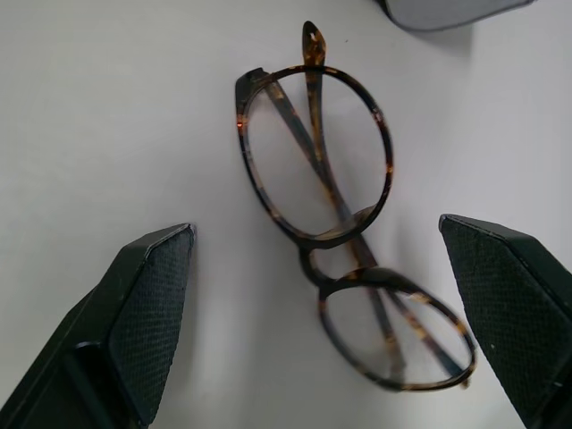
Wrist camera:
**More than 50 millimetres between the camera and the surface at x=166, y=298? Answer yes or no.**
yes

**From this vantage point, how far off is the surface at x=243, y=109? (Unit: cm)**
11.4 centimetres

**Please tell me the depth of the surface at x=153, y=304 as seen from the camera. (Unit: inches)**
2.8 inches

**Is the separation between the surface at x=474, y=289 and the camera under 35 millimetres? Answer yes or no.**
no

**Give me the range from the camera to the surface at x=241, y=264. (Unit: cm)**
11.1 centimetres

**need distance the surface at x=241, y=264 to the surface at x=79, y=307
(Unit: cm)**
5.4 centimetres

